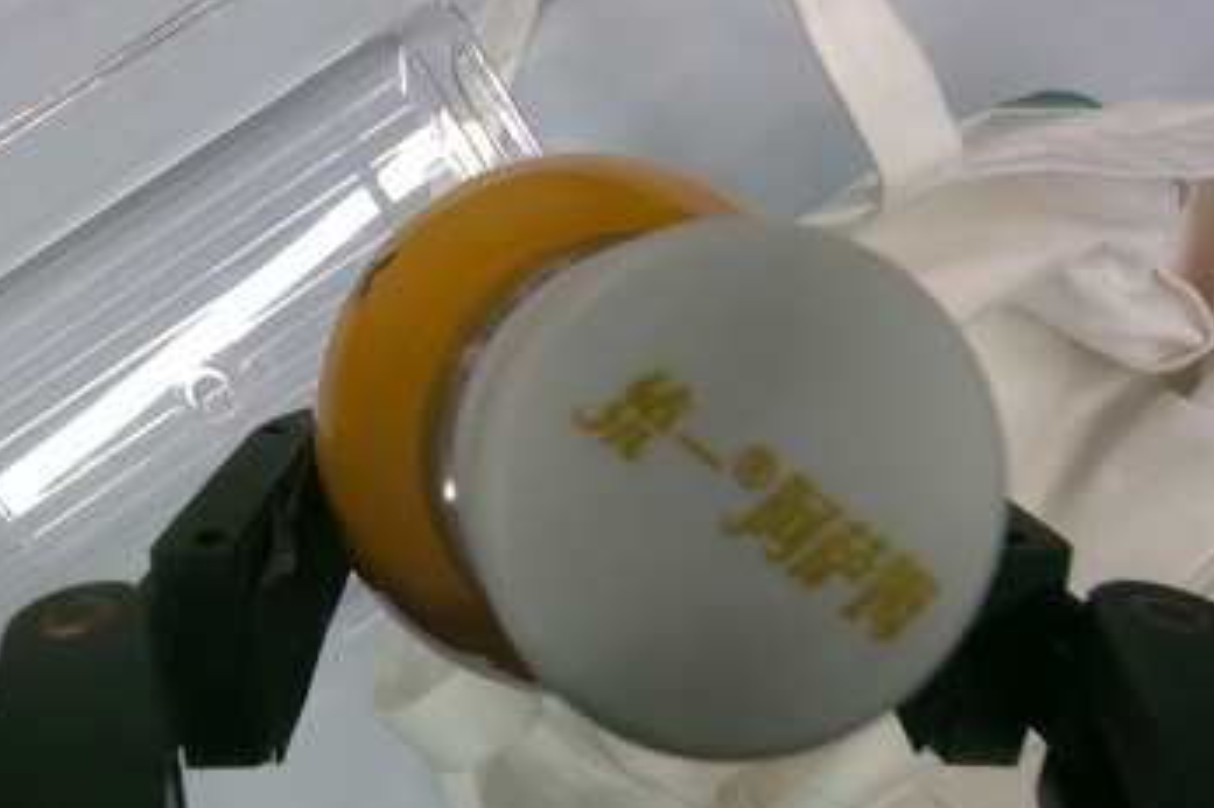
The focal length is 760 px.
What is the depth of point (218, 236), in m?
0.26
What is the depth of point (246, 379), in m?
0.27
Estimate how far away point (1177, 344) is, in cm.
26.7
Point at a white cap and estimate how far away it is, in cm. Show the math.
Location: (729, 466)
Opposite edges: (495, 605), (976, 364)
Size in pixels = √((976 - 495)² + (605 - 364)²) = 538 px
Actual size ≈ 3.5 cm
Distance from the camera = focal length · actual size / size in pixels = 760 · 3.5 / 538 = 4.9 cm
